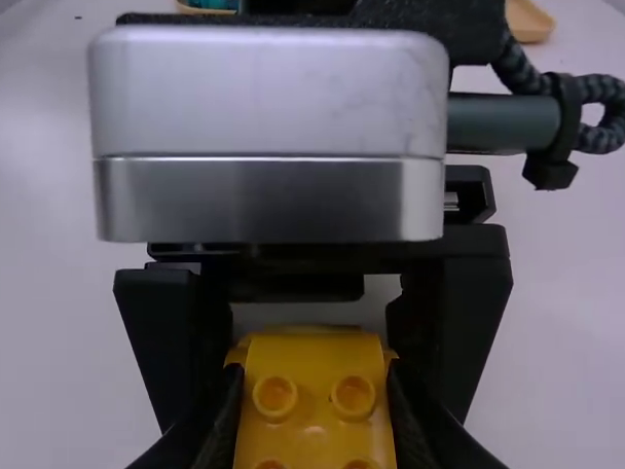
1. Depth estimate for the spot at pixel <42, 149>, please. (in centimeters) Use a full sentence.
Looking through the camera, the spot at pixel <42, 149> is about 23.6 centimeters away.
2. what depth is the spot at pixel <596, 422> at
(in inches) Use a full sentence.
Looking through the camera, the spot at pixel <596, 422> is about 5.5 inches away.
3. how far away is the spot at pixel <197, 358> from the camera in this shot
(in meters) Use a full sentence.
Along the camera's viewing axis, the spot at pixel <197, 358> is 0.100 meters out.
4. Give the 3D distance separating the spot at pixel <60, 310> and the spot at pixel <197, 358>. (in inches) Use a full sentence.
The estimated distance from the spot at pixel <197, 358> to the spot at pixel <60, 310> is 3.9 inches.
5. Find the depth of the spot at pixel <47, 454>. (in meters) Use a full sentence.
The spot at pixel <47, 454> lies at roughly 0.128 meters from the camera.
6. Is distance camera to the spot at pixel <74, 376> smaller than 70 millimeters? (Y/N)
N.
